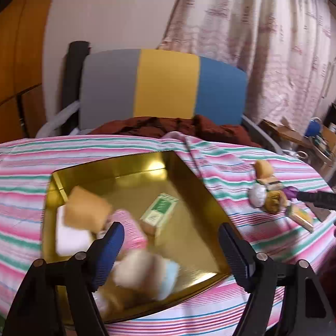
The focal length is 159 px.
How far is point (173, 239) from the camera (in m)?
0.25
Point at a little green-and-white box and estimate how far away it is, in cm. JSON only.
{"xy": [160, 210], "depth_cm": 24.6}
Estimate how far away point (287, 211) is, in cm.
33.9
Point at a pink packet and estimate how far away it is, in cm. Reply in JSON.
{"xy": [133, 227], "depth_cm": 21.3}
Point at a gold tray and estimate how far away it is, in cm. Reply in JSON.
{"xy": [200, 186], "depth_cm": 28.4}
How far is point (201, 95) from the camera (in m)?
0.89
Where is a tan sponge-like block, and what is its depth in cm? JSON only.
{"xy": [88, 210], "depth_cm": 20.7}
